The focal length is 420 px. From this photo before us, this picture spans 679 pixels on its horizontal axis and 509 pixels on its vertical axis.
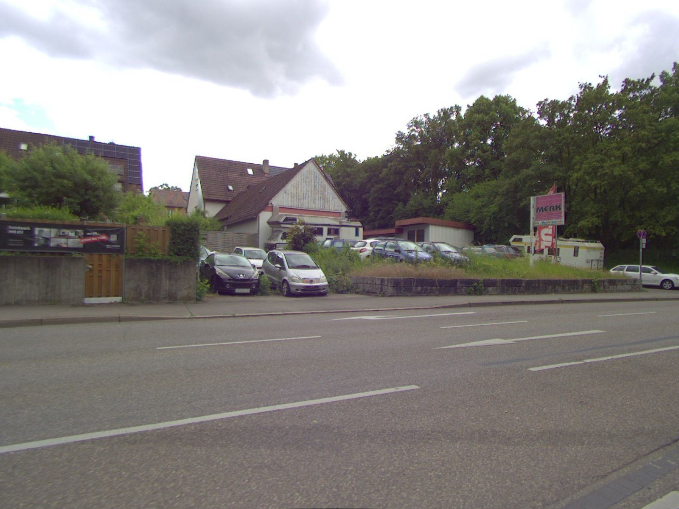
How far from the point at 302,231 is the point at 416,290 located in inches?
371

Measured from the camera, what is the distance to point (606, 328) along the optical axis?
9.14 meters

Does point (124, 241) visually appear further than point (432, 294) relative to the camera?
No

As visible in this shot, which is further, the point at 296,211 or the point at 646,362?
the point at 296,211

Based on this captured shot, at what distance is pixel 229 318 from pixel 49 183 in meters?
15.8

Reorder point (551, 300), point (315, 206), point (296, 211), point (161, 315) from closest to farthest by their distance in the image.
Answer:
1. point (161, 315)
2. point (551, 300)
3. point (296, 211)
4. point (315, 206)

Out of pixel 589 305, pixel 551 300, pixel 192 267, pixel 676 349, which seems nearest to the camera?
pixel 676 349

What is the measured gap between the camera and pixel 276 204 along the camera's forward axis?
103 ft

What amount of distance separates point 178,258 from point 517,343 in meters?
9.51

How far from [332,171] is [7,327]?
204 feet

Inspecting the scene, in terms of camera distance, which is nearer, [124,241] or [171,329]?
[171,329]

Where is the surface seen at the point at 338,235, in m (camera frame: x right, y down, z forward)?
(-0.08, -1.36, 30.52)

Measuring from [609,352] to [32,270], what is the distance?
12.9 metres

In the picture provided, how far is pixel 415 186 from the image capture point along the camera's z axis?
56.6 m

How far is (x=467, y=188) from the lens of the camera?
4503 cm

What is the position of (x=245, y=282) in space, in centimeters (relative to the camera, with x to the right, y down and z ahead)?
(-341, 99, 1520)

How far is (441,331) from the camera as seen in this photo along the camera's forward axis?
334 inches

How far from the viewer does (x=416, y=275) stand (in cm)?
1625

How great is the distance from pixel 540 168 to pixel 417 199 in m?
16.5

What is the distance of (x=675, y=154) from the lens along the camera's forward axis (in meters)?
29.8

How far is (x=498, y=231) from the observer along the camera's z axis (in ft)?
130

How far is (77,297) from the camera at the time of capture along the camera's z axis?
1116 cm

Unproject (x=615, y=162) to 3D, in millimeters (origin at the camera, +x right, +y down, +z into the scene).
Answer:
(20857, -6645, 31778)
